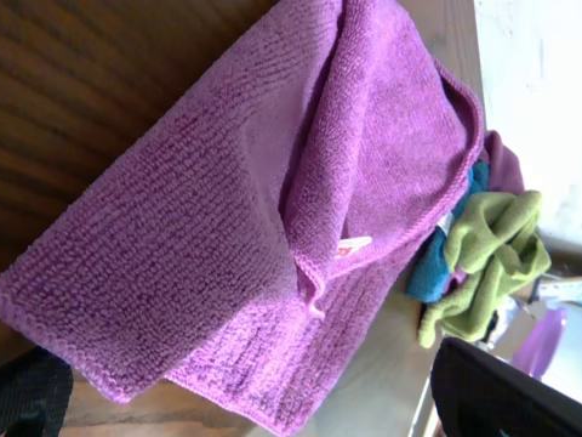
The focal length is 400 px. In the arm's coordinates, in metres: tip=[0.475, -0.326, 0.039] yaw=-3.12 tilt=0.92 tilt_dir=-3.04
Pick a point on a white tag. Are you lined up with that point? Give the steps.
White tag: at (351, 244)
Spot straight below the gripper: (208, 340)
Gap right in the picture ≈ 0.101 m
Gap up in the picture ≈ -0.012 m, ignoring height (the point only appears above the landing spot because of the viewpoint)
Picture right, in the arm's axes = (cos(yaw), sin(yaw)) = (cos(-3.12), sin(-3.12)) = (-1.000, -0.022)
Picture up, in the arm's axes = (-sin(yaw), cos(yaw)) = (0.022, -1.000)
Move = gap right × picture right + gap up × picture up = 0.101 × (-1.000, -0.022) + (-0.012) × (0.022, -1.000) = (-0.101, 0.010) m
Target = tip + move = (0.475, -0.326) + (-0.101, 0.010) = (0.374, -0.316) m
Length of the move = √((-0.101)² + 0.010²) = 0.101 m
Lined up (within 0.02 m)? 0.101 ≥ 0.02, so no
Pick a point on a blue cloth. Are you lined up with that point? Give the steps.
Blue cloth: at (431, 273)
Spot straight below the gripper: (208, 340)
Gap right in the picture ≈ 0.326 m
Gap up in the picture ≈ -0.132 m, ignoring height (the point only appears above the landing spot because of the viewpoint)
Picture right, in the arm's axes = (cos(yaw), sin(yaw)) = (cos(-3.12), sin(-3.12)) = (-1.000, -0.022)
Picture up, in the arm's axes = (-sin(yaw), cos(yaw)) = (0.022, -1.000)
Move = gap right × picture right + gap up × picture up = 0.326 × (-1.000, -0.022) + (-0.132) × (0.022, -1.000) = (-0.329, 0.125) m
Target = tip + move = (0.475, -0.326) + (-0.329, 0.125) = (0.146, -0.201) m
Length of the move = √((-0.329)² + 0.125²) = 0.352 m
Lined up (within 0.02 m)? 0.352 ≥ 0.02, so no
